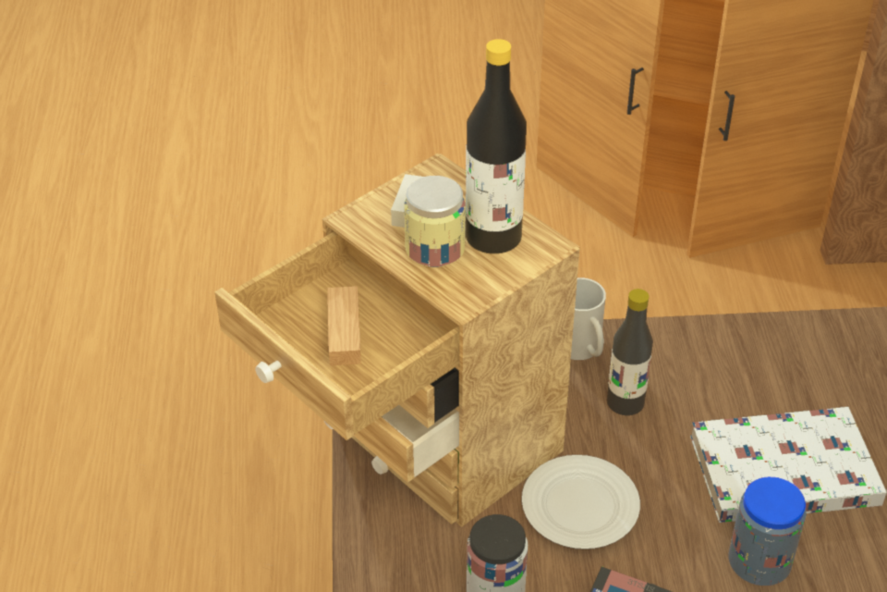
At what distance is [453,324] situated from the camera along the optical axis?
73.54 inches

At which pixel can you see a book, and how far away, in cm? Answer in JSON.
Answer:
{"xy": [791, 454], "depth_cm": 213.5}

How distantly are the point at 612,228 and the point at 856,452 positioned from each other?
1539 millimetres

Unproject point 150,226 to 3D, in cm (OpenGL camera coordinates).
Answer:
(-74.7, 17.8, -362.5)

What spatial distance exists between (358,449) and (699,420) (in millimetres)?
534

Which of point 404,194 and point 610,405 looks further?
point 610,405

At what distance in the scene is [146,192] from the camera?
3722mm

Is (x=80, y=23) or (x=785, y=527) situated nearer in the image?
(x=785, y=527)

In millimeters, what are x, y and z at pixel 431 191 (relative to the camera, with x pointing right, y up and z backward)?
(-16, 134, -1829)

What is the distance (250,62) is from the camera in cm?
415.4

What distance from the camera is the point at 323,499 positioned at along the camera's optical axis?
2985mm

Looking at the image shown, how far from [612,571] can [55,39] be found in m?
2.925

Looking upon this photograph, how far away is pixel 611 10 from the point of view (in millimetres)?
3257

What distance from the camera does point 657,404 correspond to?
7.382ft

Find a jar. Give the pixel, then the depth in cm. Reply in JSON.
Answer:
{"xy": [767, 531], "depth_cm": 191.6}

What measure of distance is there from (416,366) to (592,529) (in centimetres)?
45.2

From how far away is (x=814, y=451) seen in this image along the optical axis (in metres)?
2.139

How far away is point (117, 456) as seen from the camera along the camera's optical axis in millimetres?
3073

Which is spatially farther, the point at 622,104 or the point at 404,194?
the point at 622,104
